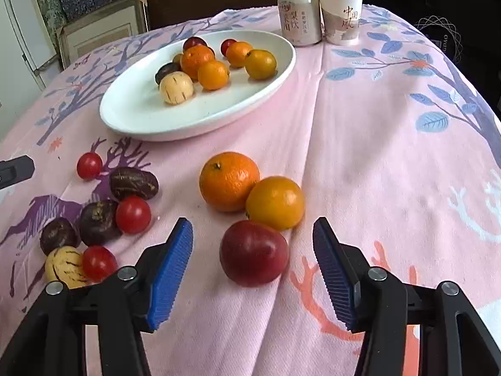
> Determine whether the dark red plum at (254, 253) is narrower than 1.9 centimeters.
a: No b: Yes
a: No
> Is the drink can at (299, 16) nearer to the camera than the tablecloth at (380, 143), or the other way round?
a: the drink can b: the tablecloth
b: the tablecloth
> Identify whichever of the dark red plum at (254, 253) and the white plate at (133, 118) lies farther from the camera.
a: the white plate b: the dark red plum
a: the white plate
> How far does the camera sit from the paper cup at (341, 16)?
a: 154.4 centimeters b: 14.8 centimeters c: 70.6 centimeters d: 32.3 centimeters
d: 32.3 centimeters
